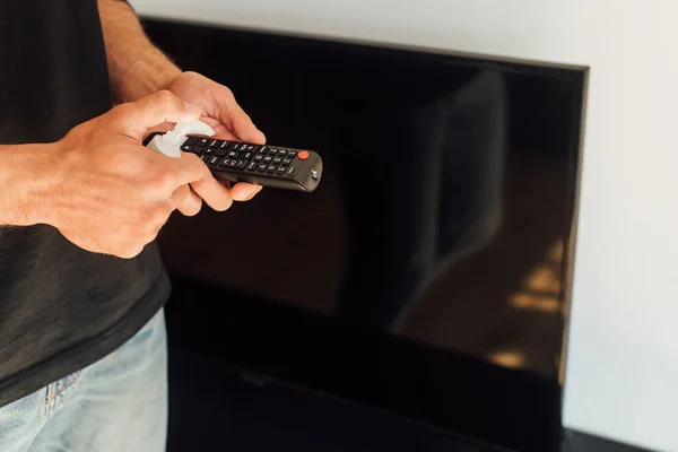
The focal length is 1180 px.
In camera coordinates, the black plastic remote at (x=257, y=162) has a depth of 955 mm.
